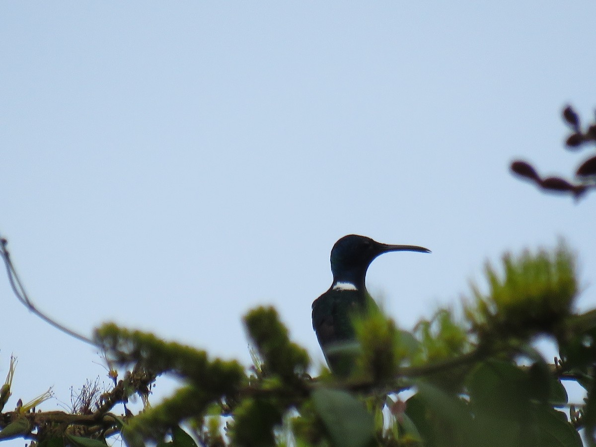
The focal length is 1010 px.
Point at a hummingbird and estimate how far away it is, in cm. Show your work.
Position in the image: (348, 298)
Edges: (329, 366), (367, 238)
Size in the image = sqrt((367 - 329)**2 + (366 - 238)**2) = 134 px
Real size ~ 5.4 cm
Depth = focal length * real size / size in the image = 1010 * 5.4 / 134 = 40.7 cm
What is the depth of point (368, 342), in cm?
18.0
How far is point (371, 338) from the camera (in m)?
0.180
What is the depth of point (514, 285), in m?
0.178
